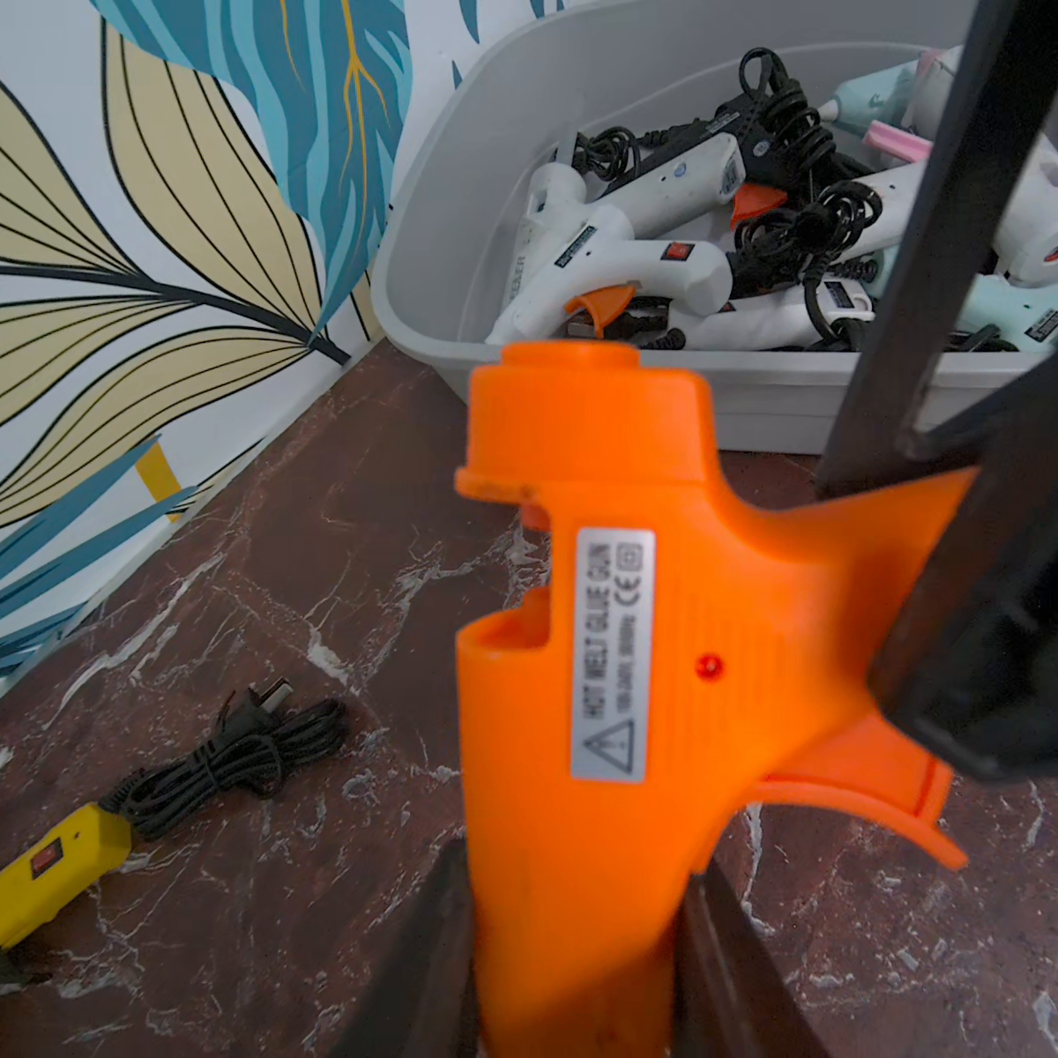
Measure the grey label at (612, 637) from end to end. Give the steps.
Physical span ≈ 2.8 cm
Edge pixels: (607, 780), (617, 528)
Apparent span = √((617 - 607)² + (780 - 528)²) = 252 px
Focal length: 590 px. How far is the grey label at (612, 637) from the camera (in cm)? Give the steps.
Distance from the camera = focal length · physical span / apparent span = 590 · 2.8 / 252 = 6.6 cm
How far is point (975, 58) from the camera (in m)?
0.070
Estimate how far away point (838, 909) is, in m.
0.233
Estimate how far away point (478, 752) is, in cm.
7.4
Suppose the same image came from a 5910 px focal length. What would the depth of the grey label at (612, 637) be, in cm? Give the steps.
Distance from the camera = focal length · physical span / apparent span = 5910 · 2.8 / 252 = 65.7 cm
